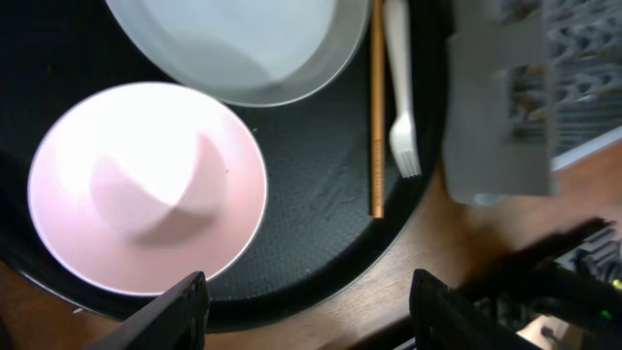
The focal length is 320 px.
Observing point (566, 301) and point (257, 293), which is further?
point (566, 301)

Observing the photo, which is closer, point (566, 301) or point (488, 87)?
point (488, 87)

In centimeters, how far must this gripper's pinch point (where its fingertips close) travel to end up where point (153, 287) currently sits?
13.0

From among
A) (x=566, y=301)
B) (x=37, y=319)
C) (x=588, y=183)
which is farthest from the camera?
(x=588, y=183)

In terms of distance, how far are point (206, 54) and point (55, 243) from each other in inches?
5.69

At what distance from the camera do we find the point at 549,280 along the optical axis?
1.273ft

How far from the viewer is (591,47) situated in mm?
400

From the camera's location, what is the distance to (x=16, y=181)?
0.183 metres

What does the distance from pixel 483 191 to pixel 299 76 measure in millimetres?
208

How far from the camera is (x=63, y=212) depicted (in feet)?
0.549

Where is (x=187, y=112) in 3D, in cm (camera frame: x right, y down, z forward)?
(-7.7, -3.9, 19.4)

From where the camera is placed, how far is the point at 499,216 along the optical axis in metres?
0.394

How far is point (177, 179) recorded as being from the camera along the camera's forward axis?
0.220 meters

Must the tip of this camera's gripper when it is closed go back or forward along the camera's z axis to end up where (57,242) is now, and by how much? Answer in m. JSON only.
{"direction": "forward", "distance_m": 0.063}

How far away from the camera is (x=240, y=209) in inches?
8.58

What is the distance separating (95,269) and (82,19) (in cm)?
14.8

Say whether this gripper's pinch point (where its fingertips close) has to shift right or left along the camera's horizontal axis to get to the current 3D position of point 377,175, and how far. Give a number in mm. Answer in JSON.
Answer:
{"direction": "right", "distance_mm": 62}

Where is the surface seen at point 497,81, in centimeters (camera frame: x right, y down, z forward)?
(15.7, -8.0, 26.5)

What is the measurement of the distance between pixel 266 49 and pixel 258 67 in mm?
16

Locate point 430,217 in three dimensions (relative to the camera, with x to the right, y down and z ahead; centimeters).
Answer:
(12.8, 4.5, 34.1)

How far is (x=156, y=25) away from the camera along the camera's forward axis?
0.662 feet

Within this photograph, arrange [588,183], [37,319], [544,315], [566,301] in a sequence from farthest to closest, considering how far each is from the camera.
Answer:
[588,183], [544,315], [566,301], [37,319]

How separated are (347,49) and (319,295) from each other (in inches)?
8.10

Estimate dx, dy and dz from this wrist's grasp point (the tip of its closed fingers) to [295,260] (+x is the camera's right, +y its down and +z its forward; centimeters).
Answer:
(-1.3, 3.9, 17.5)

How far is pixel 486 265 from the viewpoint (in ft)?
1.295

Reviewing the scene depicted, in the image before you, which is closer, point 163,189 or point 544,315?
point 163,189
